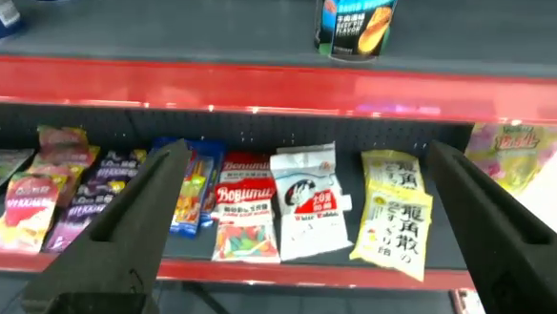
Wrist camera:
From where the picture was taken, the can at (357, 24) is about 0.25 m away.
In terms of distance to the camera, between point (32, 16) and point (346, 101) the larger belongs to point (32, 16).
Measured from the camera, point (307, 206) sits behind point (14, 21) by 0.32 m.
Point (257, 213) appears at a camera distance of 0.61 m.
From the lens, point (306, 279) is about 0.58 m away.
The image puts point (134, 91) at a depth of 0.28 m.
